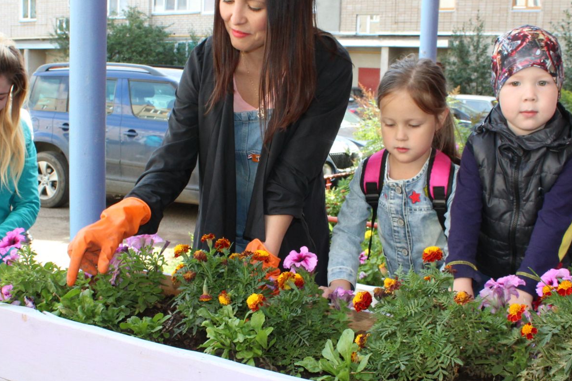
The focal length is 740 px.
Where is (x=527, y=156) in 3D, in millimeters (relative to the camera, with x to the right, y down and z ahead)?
(664, -93, 2059)

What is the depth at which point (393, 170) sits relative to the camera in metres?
2.37

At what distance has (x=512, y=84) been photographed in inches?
80.2

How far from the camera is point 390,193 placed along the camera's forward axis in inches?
92.5

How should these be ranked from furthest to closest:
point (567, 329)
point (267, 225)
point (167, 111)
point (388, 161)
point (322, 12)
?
1. point (322, 12)
2. point (167, 111)
3. point (388, 161)
4. point (267, 225)
5. point (567, 329)

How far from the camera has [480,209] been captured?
2.12m

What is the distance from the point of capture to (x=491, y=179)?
2.10m

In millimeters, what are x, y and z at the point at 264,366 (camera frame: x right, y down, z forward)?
(-47, 379, 1581)

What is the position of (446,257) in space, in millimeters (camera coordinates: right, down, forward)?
(458, 193, 2123)

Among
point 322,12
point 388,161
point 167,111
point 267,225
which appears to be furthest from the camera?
point 322,12

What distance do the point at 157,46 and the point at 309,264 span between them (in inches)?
1097

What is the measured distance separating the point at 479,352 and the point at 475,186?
0.67 m

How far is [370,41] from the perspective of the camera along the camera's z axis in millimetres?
25216

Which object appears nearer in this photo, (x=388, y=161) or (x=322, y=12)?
(x=388, y=161)

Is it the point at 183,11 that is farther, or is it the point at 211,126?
the point at 183,11

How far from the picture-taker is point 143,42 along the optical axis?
2827 centimetres

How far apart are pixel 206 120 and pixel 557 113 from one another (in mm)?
980

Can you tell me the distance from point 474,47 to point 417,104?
70.8 feet

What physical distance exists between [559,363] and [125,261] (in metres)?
1.09

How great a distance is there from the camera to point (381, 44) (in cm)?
2493

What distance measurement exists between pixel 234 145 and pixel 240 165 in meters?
0.09

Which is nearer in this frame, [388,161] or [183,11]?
[388,161]

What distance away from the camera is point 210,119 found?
204 centimetres
